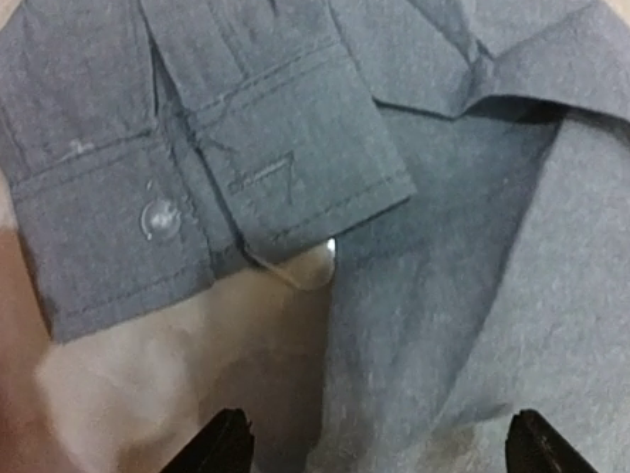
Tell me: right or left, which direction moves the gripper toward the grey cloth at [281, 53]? Left.
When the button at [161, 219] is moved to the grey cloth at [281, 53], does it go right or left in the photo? Right.
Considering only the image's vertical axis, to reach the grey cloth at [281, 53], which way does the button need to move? Up.
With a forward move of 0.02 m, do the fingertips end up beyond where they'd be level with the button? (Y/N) N.
